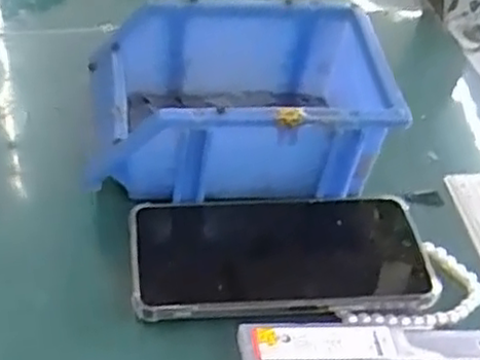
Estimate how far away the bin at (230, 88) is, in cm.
45.3
